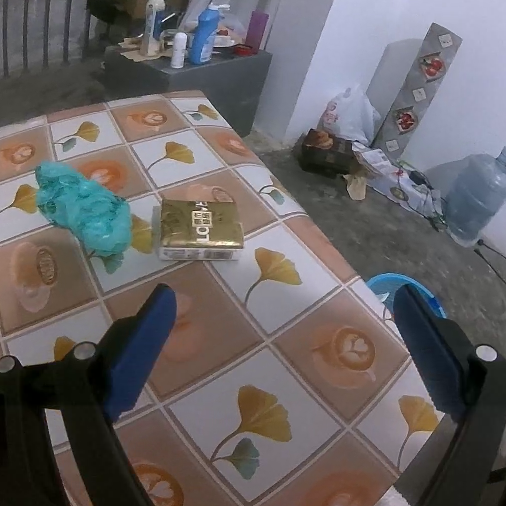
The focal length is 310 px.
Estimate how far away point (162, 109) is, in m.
0.423
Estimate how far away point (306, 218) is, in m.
0.354
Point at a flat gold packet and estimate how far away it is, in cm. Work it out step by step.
Pixel: (201, 230)
Edge pixels: (156, 230), (241, 226)
Apparent size = √((241 - 156)² + (230 - 226)²) = 85 px
True size ≈ 7.4 cm
Distance from the camera = focal length × true size / apparent size = 310 × 7.4 / 85 = 27.0 cm
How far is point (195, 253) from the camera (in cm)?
25.2
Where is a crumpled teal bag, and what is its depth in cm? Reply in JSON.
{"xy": [85, 210], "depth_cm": 21.0}
